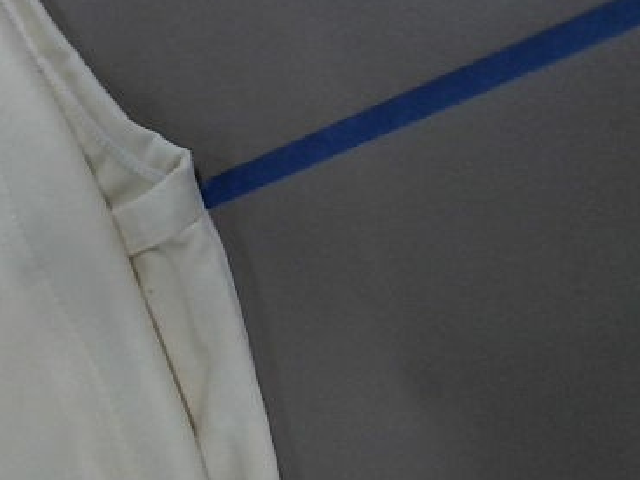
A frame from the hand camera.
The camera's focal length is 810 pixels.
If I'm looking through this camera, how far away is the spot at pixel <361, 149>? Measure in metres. Looks like 0.259 metres.
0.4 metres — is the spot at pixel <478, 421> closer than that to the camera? yes
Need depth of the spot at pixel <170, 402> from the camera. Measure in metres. Close to 0.270 metres.
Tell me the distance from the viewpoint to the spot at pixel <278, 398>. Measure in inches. The camera is 10.6 inches from the spot at pixel <278, 398>.
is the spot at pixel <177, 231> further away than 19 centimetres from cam yes
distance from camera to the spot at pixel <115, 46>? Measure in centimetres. 28.5 centimetres, roughly.
